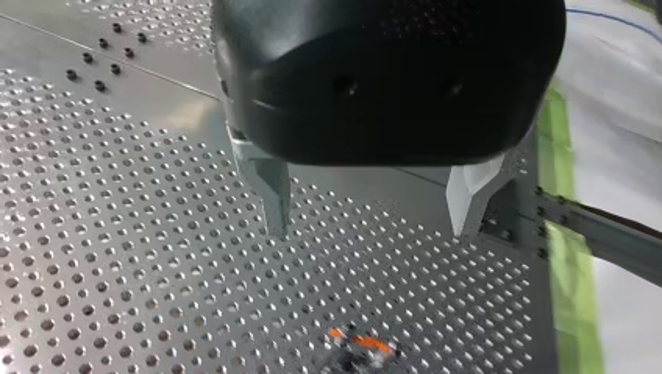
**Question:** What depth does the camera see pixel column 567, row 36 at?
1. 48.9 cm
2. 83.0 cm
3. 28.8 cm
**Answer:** 2

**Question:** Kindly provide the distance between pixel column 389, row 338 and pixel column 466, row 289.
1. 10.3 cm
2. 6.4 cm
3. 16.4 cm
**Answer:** 1

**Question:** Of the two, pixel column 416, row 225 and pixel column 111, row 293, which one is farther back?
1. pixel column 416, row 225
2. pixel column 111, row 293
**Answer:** 1

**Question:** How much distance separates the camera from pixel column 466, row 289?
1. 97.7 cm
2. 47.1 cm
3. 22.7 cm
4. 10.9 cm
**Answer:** 2

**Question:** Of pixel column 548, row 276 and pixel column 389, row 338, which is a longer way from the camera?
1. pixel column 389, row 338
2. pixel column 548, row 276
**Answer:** 2

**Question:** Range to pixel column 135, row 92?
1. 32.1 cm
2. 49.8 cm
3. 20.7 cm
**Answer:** 2

